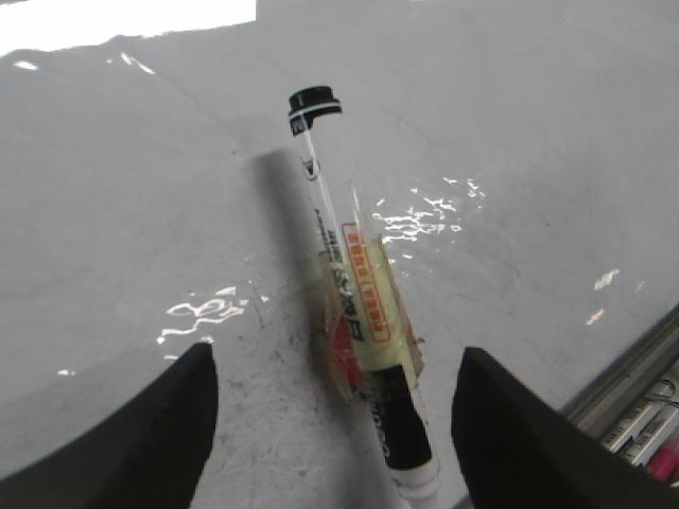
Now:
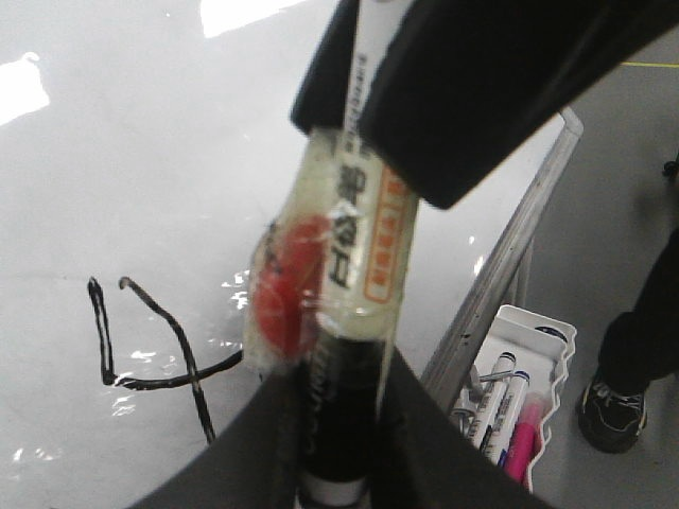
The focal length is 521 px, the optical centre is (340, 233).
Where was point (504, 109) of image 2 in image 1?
moved
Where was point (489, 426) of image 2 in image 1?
[631, 438]
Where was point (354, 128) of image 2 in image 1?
moved
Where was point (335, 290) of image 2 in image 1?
moved
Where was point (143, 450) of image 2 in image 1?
[424, 283]
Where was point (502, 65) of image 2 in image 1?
moved
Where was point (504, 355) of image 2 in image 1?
[664, 381]
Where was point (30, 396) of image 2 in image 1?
[366, 202]
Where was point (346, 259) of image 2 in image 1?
moved
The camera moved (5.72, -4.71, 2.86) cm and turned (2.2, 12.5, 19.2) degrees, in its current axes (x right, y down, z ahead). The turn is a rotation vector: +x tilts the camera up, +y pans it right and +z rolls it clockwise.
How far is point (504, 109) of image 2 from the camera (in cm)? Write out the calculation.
Match in image 1: it moved, so can't triangulate
Depth ~ 8.0 cm
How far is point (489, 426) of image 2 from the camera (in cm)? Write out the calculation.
Match in image 1: (631, 438)
Lens distortion: small
Without the rotation = (631, 438) rotated by (-2.2, -12.5, -19.2) degrees = (548, 359)
Parallax in y = 359 - 426 = -67 px
Pixels from centre = 359 - 233 = 126 px
Depth = (focal length * move down - pixels from centre * move ahead) / parallax = (521 * (-4.71) - 126 * 2.86) / (-67) = (-2453.91 - 360.36) / (-67) = -2814.27 / (-67) = 42.0 cm
